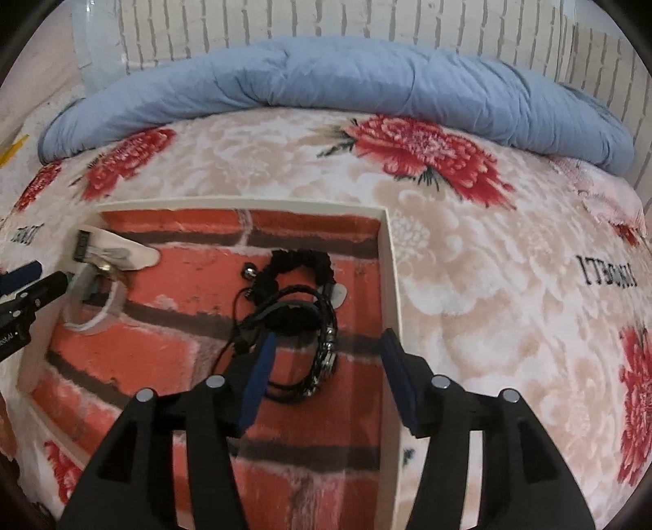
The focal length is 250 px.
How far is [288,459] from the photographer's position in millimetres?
114

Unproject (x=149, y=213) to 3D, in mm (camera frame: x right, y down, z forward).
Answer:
(-183, -56, 208)

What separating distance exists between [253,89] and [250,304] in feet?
1.438

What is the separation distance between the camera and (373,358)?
155 mm

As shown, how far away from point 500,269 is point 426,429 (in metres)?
0.186

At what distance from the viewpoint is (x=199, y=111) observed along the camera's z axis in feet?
1.343

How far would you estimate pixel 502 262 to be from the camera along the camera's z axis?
0.196 meters

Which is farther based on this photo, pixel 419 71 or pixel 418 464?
pixel 419 71

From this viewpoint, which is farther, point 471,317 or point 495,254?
point 495,254

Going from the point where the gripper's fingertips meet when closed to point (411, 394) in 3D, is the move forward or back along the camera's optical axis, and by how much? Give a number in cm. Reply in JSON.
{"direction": "back", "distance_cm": 5.5}

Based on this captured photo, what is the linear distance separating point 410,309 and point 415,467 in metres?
0.114

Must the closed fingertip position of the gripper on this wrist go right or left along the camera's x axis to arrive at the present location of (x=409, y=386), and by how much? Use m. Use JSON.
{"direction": "right", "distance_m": 0.028}

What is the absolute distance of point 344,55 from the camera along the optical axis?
1.198 feet

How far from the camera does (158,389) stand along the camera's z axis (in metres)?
0.130

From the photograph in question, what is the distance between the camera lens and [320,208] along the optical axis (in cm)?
20.0

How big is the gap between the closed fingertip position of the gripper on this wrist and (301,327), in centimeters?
3.2

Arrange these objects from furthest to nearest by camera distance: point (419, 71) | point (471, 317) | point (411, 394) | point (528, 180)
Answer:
point (419, 71)
point (528, 180)
point (471, 317)
point (411, 394)

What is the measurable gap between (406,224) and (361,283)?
78 millimetres

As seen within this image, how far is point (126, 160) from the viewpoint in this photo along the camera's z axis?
0.328 m

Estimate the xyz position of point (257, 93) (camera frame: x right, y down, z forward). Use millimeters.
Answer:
(-135, -340, 391)

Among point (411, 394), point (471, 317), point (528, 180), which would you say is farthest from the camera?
point (528, 180)

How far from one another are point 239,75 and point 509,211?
0.513 metres

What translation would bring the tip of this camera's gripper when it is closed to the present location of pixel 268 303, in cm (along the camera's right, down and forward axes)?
(-3.7, -1.5, 2.2)

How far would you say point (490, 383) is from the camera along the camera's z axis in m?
0.134

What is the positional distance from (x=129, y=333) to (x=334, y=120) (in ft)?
1.410

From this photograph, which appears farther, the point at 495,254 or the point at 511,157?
the point at 511,157

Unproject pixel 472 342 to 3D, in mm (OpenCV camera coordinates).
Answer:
(105, 54, 154)
